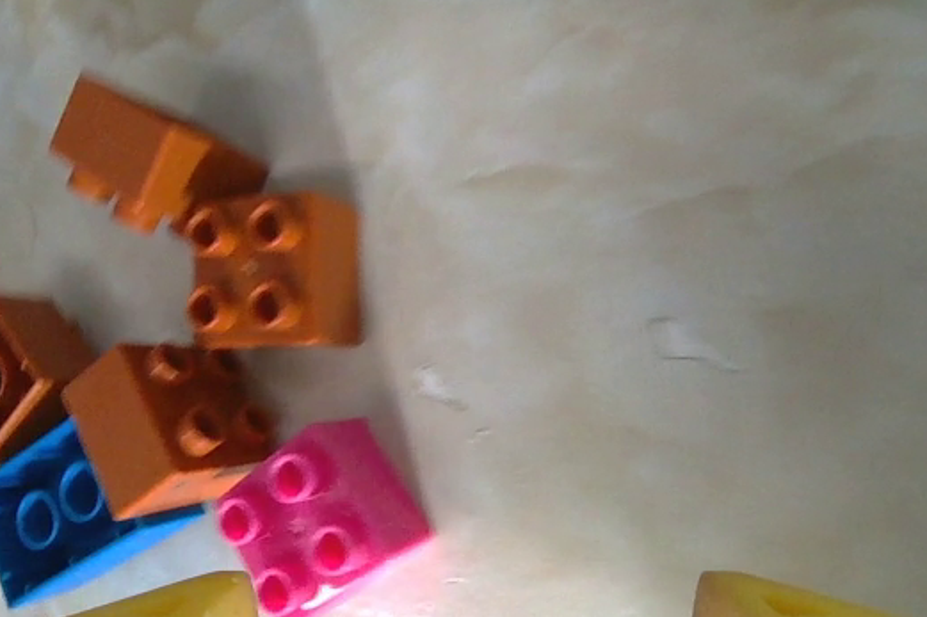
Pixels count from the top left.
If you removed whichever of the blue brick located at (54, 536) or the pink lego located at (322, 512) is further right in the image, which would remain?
the blue brick

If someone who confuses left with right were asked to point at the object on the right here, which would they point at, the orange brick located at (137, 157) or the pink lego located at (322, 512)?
the orange brick

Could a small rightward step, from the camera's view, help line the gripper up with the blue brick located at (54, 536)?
no

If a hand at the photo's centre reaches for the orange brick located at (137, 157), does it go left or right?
left

